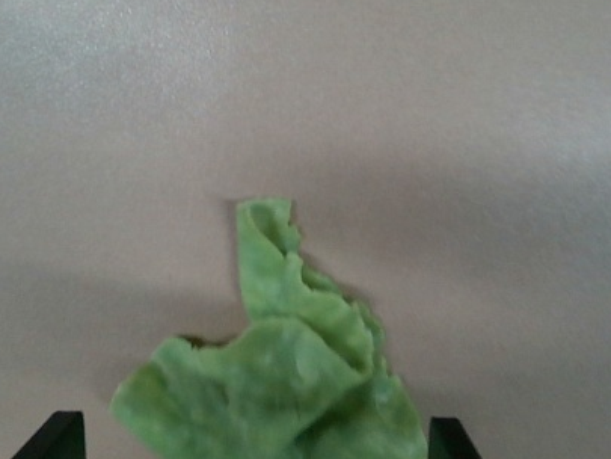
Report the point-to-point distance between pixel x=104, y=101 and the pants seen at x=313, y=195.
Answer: not in the image
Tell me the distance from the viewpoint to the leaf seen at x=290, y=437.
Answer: 18.4 centimeters
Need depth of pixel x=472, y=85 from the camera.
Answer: 18.0 centimeters
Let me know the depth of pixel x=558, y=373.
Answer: 19.6 centimeters
